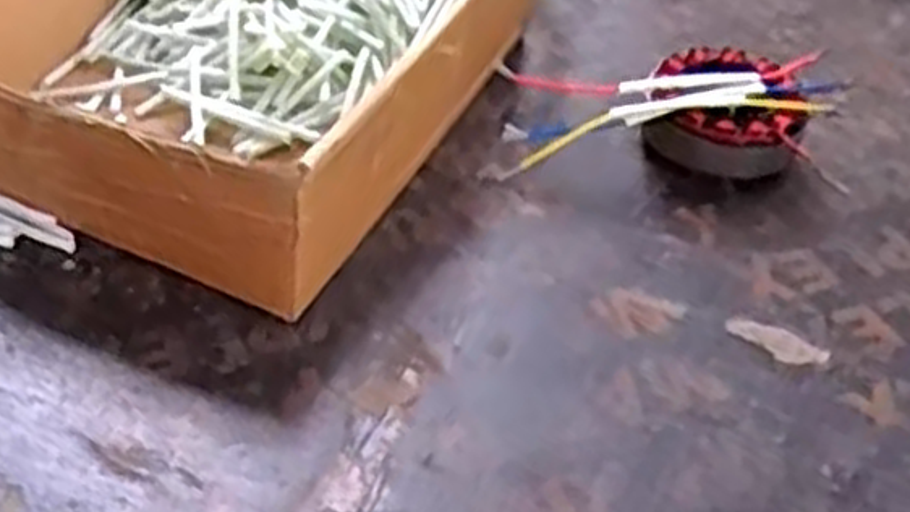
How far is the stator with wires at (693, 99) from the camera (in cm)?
66.6
